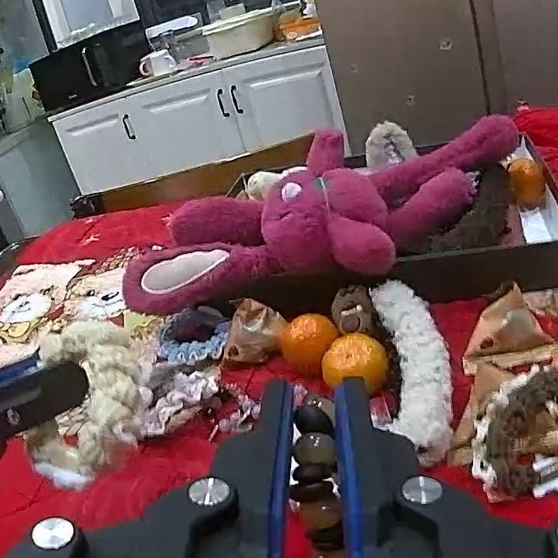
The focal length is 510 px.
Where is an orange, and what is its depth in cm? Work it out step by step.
Pixel: (357, 354)
Edge pixels: (323, 357), (387, 367)
Size in pixels = √((387 - 323)² + (367 - 357)²) = 65 px
Real size ≈ 3.9 cm
Distance from the camera = focal length × real size / size in pixels = 510 × 3.9 / 65 = 30.6 cm
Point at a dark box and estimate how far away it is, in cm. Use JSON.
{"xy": [544, 264], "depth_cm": 32.2}
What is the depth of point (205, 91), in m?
1.799
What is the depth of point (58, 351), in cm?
17.3
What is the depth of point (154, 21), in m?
2.166
